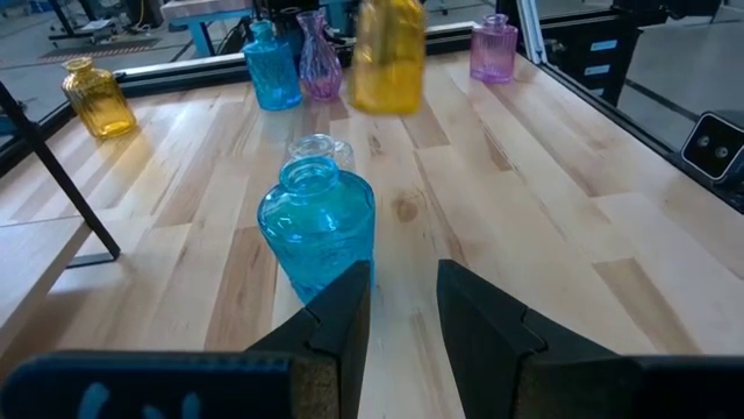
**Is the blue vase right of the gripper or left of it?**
left

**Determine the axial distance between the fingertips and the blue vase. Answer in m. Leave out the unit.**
0.093

